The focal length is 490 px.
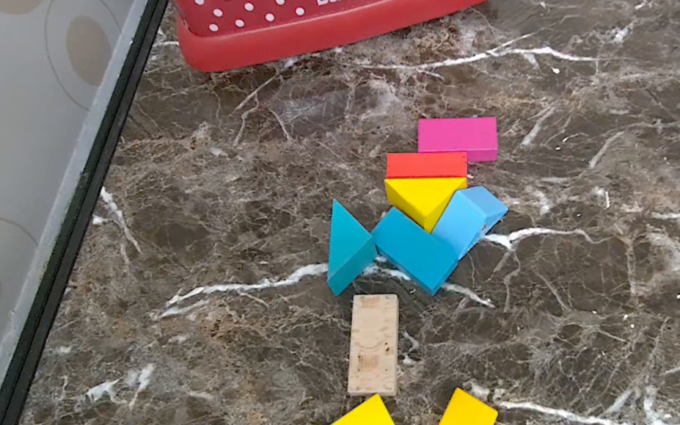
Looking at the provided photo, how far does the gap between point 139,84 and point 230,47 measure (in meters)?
0.10

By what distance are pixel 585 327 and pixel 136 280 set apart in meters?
0.32

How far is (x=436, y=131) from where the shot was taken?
37.4cm

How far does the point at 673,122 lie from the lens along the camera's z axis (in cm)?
34.9

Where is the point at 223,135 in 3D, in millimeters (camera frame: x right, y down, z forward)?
(-90, -57, 430)

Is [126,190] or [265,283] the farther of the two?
[126,190]

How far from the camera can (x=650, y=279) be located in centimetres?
30.1

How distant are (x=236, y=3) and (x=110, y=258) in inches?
7.94

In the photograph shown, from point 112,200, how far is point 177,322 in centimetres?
11.7

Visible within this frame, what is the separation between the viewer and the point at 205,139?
1.415 feet

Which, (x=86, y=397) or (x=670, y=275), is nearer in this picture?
(x=670, y=275)

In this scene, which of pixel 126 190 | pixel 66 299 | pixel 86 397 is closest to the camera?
pixel 86 397

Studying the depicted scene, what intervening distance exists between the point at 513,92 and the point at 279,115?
0.19m

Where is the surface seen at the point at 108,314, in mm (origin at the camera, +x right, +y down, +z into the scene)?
(-158, 69, 377)

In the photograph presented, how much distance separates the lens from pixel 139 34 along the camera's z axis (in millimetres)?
575

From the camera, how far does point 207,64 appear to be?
1.436 ft

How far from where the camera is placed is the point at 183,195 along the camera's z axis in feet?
1.35

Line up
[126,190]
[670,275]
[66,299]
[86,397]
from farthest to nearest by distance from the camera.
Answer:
[126,190] > [66,299] > [86,397] > [670,275]

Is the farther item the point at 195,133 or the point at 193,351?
the point at 195,133

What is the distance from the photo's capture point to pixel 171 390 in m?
0.34

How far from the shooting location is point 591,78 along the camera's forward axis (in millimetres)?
383

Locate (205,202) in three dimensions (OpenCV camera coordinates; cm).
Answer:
(-9.9, -0.6, 40.5)

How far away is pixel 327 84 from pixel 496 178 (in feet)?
0.54
